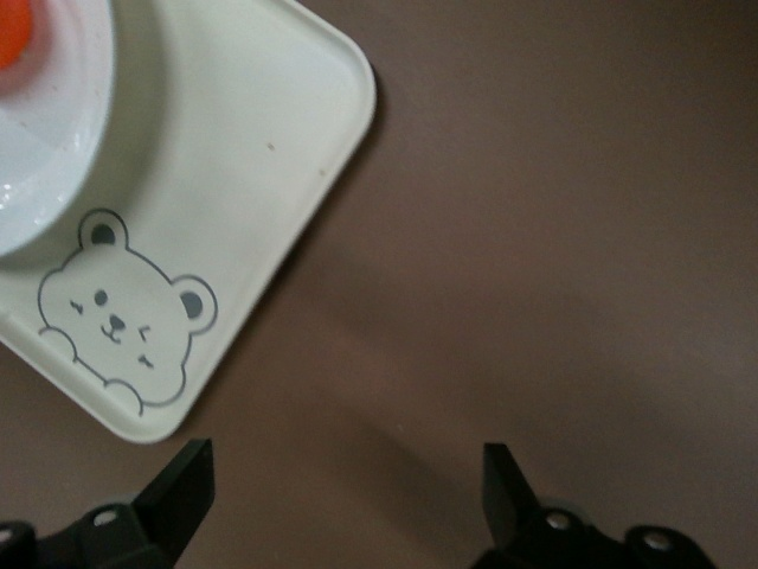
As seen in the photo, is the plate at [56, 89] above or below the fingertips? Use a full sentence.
The plate at [56, 89] appears above the fingertips in the photo.
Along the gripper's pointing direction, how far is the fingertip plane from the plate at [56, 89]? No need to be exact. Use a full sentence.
In the pointing direction, the distance still to close between the jaws and the plate at [56, 89] is 0.12 m.
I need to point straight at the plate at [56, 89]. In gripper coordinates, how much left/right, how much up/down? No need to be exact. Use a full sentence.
It's 0.17 m to the left and 0.16 m up in the gripper's frame.
